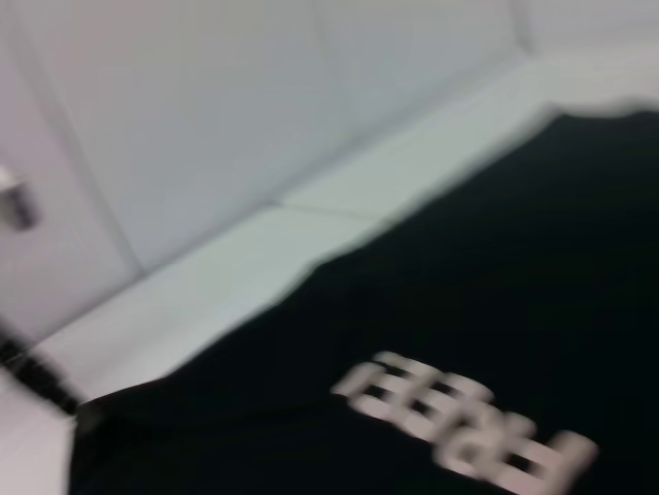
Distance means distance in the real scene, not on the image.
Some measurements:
The spot at pixel (640, 297) and the spot at pixel (8, 264) sit about 647 mm from each other.
From the lens, the spot at pixel (495, 128) is about 893 mm away.
Along the camera's viewing axis, the spot at pixel (229, 294) is 671 mm out.
The distance from the camera to the spot at pixel (267, 189) is 888 mm.
Of the spot at pixel (642, 221) and the spot at pixel (8, 264), the more distant from the viewpoint is the spot at pixel (8, 264).
The scene depth at the spot at pixel (382, 111) is 975 mm.
The vector from the spot at pixel (267, 189) to the spot at pixel (229, 294) has a length of 256 mm.
The distance from the camera to the spot at pixel (640, 297) comes out to 421 mm.
